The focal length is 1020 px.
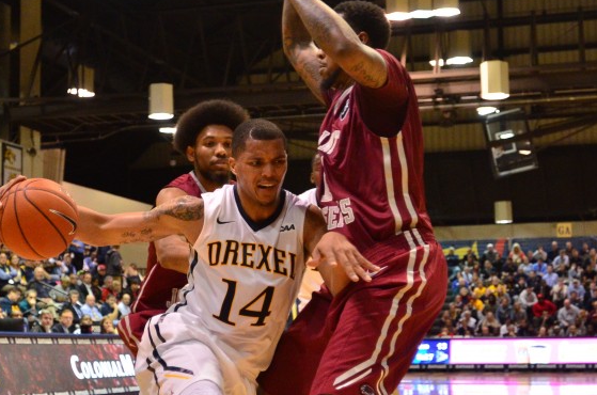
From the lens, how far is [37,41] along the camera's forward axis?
26.1m

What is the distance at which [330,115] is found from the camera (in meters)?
3.71

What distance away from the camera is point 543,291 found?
92.4ft

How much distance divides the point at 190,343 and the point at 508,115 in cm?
2286

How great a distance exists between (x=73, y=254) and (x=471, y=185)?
15.7m

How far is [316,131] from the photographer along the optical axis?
1179 inches

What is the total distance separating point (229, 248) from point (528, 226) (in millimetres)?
31481

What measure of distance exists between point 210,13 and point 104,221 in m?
24.9

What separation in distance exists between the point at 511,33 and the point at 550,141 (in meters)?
3.84

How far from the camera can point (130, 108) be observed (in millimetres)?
25161

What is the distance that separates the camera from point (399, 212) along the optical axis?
3449mm

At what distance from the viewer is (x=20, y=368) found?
1217 centimetres

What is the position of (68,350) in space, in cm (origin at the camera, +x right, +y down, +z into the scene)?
(-304, 203, 1337)

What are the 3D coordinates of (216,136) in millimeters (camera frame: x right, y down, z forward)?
(-352, -262, 4371)

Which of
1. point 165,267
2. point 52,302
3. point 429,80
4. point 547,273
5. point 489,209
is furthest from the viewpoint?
point 489,209

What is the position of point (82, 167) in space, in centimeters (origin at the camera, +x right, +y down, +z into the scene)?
(-719, -101, 3387)

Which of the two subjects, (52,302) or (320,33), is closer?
(320,33)

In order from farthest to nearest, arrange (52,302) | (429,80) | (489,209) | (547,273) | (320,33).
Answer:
(489,209) → (547,273) → (429,80) → (52,302) → (320,33)

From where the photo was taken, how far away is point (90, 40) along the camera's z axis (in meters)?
26.7

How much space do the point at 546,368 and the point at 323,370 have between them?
23617 mm

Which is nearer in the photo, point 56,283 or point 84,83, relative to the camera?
point 56,283

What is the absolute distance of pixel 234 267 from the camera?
3.59 m

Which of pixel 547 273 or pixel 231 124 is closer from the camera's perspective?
pixel 231 124
